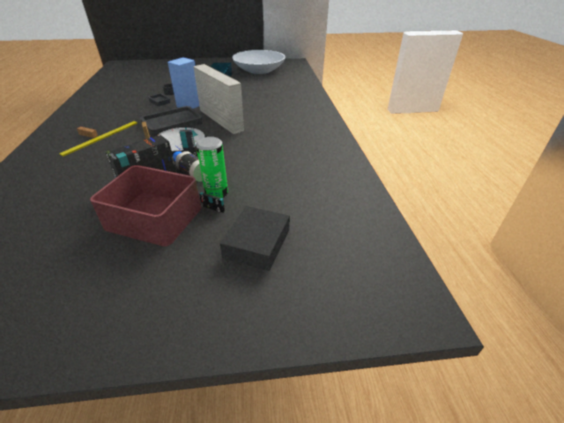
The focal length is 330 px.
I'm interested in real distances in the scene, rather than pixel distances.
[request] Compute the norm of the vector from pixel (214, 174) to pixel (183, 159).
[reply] 14.3 centimetres
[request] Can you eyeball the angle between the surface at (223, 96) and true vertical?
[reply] 0°
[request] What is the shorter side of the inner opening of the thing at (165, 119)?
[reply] 10.6 centimetres
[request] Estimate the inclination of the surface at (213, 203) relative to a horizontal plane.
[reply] 89°
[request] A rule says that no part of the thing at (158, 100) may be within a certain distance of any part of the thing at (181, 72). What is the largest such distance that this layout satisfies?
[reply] 5.0 centimetres
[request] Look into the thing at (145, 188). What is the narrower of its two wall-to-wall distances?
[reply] 12.8 centimetres
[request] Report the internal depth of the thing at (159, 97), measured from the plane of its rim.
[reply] 1.1 centimetres
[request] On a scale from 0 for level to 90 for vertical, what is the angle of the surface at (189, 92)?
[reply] 90°
